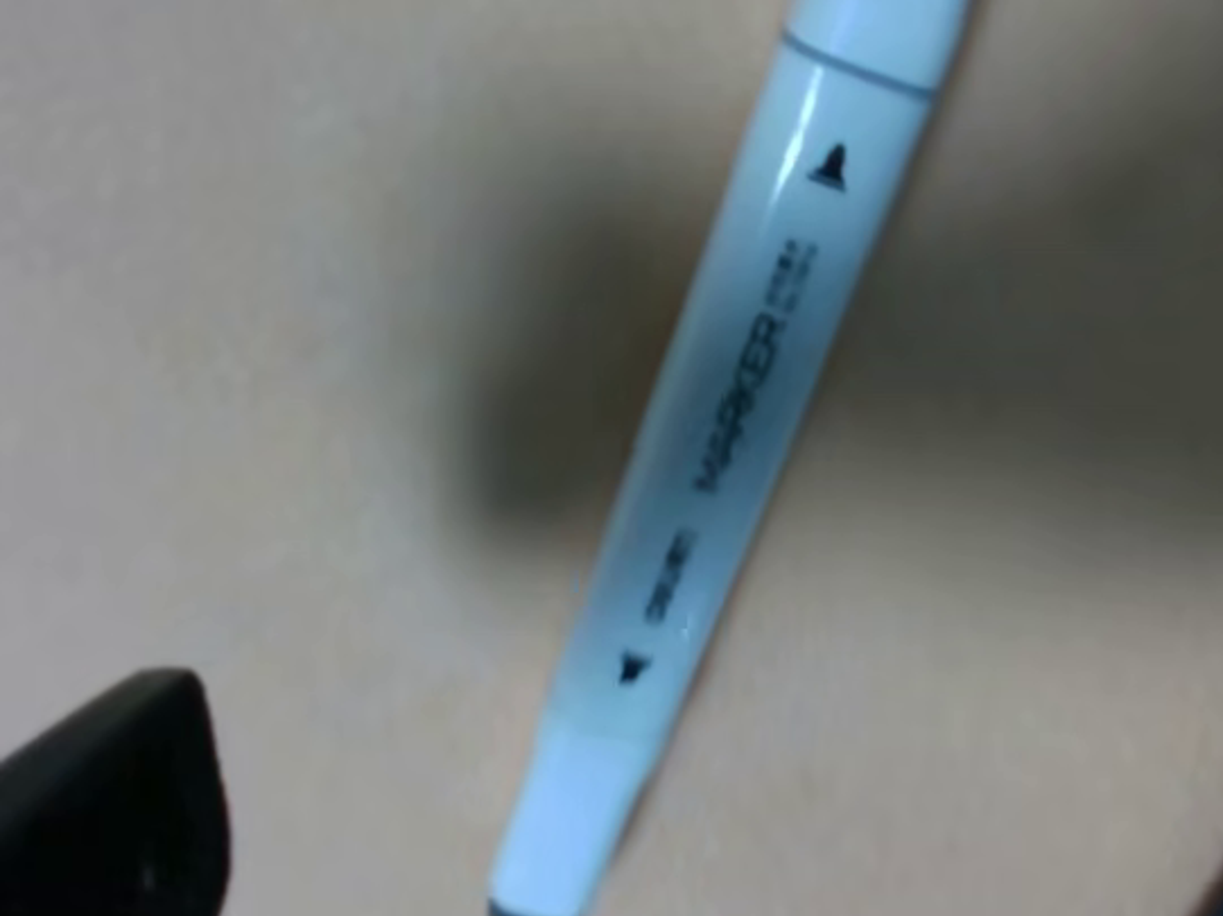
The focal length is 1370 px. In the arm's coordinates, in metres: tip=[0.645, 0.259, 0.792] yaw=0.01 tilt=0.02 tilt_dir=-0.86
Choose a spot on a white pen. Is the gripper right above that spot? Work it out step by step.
White pen: at (875, 16)
Going straight down, the gripper lands at: (759, 553)
Offset right in the picture ≈ 0.012 m
Offset up in the picture ≈ 0.060 m
Picture right, in the arm's axes = (cos(yaw), sin(yaw)) = (cos(0.01), sin(0.01)) = (1.000, 0.010)
Picture up, in the arm's axes = (-sin(yaw), cos(yaw)) = (-0.010, 1.000)
Move = offset right × picture right + offset up × picture up = 0.012 × (1.000, 0.010) + 0.060 × (-0.010, 1.000) = (0.011, 0.060) m
Target = tip + move = (0.645, 0.259) + (0.011, 0.060) = (0.656, 0.319) m
Length of the move = √(0.011² + 0.060²) = 0.061 m
Lined up (within 0.02 m)? 0.061 ≥ 0.02, so no
